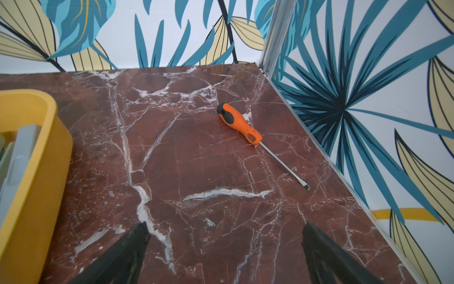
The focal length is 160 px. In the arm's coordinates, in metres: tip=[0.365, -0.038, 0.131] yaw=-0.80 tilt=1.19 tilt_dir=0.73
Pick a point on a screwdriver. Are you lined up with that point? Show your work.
Screwdriver: pixel (239, 125)
Where the gripper would land if lowered vertically: (212, 260)
Gap right in the image ≈ 0.037 m
Gap up in the image ≈ 0.182 m
Image right, in the arm's axes = (cos(yaw), sin(yaw)) = (cos(-0.80), sin(-0.80)) = (0.697, -0.717)
Image up, in the arm's axes = (-sin(yaw), cos(yaw)) = (0.717, 0.697)
Move = gap right * image right + gap up * image up = 0.037 * (0.697, -0.717) + 0.182 * (0.717, 0.697) = (0.156, 0.100) m
Target = tip + move = (0.365, -0.038) + (0.156, 0.100) = (0.521, 0.062) m
Length of the move = sqrt(0.156^2 + 0.100^2) = 0.185 m
Lined up (within 0.02 m)? 0.185 >= 0.02, so no
